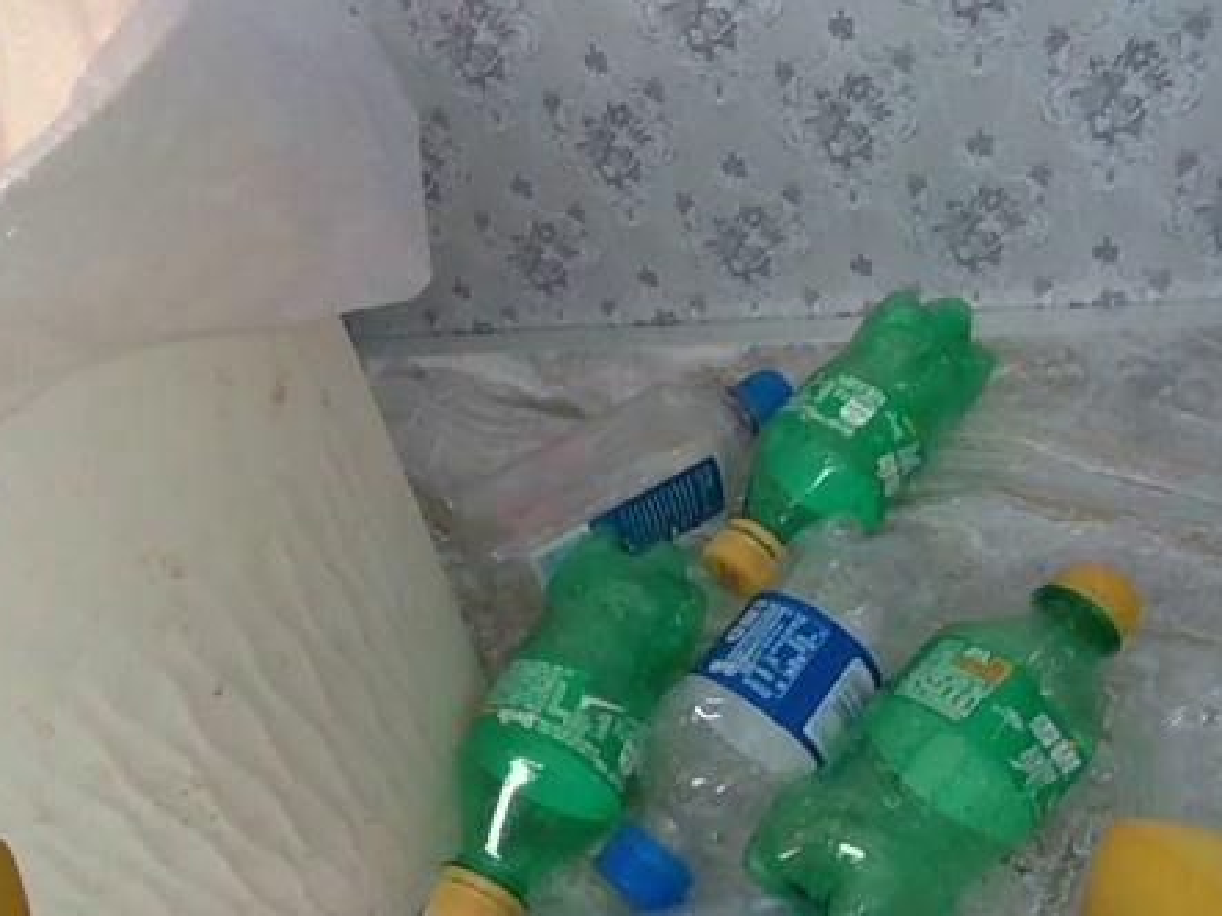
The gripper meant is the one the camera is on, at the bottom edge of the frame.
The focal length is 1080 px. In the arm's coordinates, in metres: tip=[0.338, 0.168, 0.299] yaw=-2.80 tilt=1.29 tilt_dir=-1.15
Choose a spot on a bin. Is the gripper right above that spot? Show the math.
Bin: at (20, 644)
Spot straight below the gripper: below the image
Gap right in the image ≈ -0.133 m
Gap up in the image ≈ 0.101 m
Image right, in the arm's axes = (cos(yaw), sin(yaw)) = (cos(-2.80), sin(-2.80)) = (-0.942, -0.335)
Image up, in the arm's axes = (-sin(yaw), cos(yaw)) = (0.335, -0.942)
Move = gap right × image right + gap up × image up = -0.133 × (-0.942, -0.335) + 0.101 × (0.335, -0.942) = (0.159, -0.051) m
New position = tip + move = (0.338, 0.168) + (0.159, -0.051) = (0.497, 0.117) m
Length of the move = √(0.159² + (-0.051)²) = 0.167 m
Lined up (within 0.02 m)? 0.167 ≥ 0.02, so no
